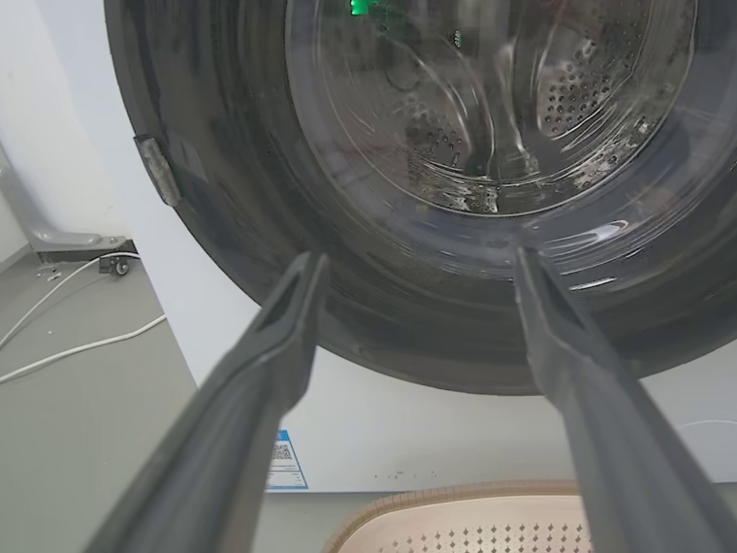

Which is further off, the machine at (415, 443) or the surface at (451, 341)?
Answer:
the machine at (415, 443)
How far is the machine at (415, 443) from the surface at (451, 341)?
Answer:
6.9 in
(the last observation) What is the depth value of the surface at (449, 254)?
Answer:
14.8 in
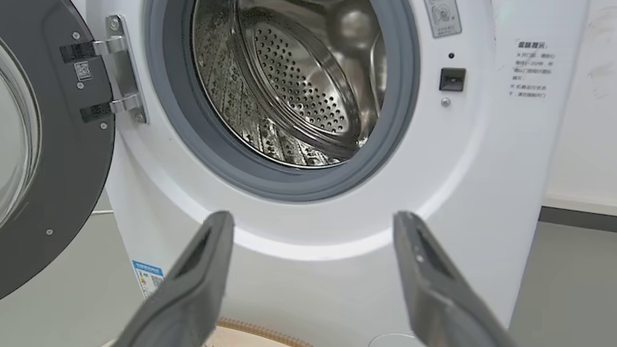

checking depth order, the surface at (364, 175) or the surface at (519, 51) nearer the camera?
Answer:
the surface at (519, 51)
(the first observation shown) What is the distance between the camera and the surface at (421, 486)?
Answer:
21.3 in
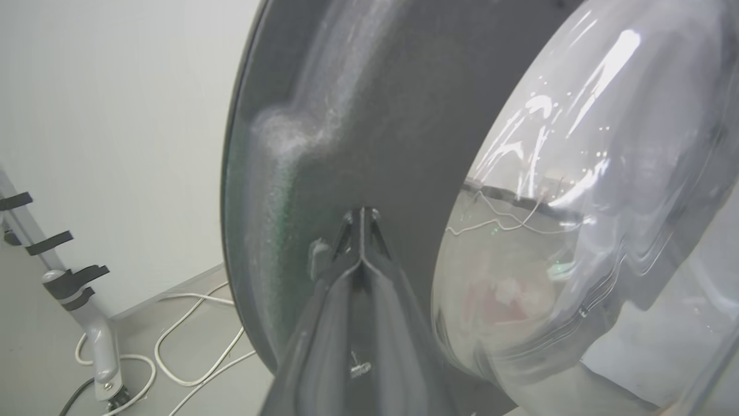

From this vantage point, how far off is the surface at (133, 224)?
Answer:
28.4 in
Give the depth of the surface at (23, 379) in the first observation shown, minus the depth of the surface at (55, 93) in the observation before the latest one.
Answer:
16.6 in
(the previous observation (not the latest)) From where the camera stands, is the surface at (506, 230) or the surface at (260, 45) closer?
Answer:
the surface at (506, 230)
